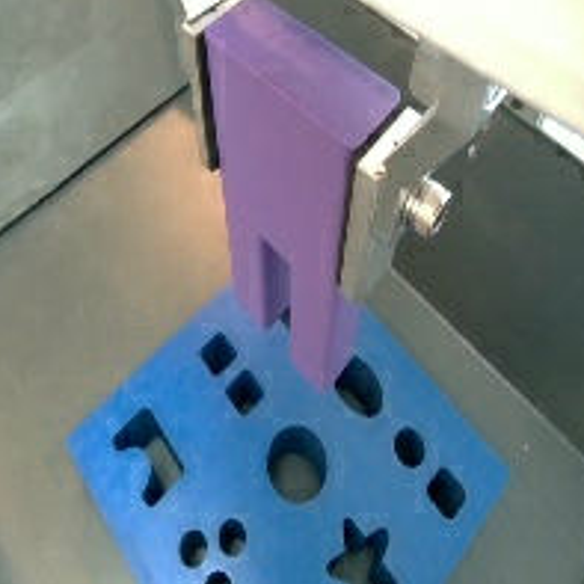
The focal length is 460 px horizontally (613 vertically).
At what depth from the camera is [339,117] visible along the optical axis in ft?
0.353

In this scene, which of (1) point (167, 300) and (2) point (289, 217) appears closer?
(2) point (289, 217)

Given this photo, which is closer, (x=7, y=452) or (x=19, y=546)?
(x=19, y=546)

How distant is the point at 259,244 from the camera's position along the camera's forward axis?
0.160m

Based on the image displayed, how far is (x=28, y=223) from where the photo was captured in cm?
46.0

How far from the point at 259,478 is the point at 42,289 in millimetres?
263

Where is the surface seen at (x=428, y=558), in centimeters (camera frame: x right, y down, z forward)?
(8.9, 13.1, 30.6)

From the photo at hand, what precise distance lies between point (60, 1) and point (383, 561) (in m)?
0.513

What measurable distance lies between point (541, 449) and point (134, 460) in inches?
12.84

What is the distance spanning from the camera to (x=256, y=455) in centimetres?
32.7

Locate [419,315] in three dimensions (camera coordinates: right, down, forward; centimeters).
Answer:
(11.9, 1.7, 44.1)

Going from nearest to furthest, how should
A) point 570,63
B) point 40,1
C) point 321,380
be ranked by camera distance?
1. point 570,63
2. point 321,380
3. point 40,1

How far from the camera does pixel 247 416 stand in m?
0.338

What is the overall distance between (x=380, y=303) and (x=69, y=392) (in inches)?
11.33

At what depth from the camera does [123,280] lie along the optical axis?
17.33 inches

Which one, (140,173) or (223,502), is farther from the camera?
(140,173)

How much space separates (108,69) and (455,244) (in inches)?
15.55

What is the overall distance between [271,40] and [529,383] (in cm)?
36.6

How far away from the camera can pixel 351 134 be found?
0.345 feet

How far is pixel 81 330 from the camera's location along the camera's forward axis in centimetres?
41.5

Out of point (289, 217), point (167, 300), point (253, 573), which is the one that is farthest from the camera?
point (167, 300)

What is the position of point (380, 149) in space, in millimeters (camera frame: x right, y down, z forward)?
(20, -24, 104)

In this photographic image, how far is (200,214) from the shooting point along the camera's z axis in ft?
1.568
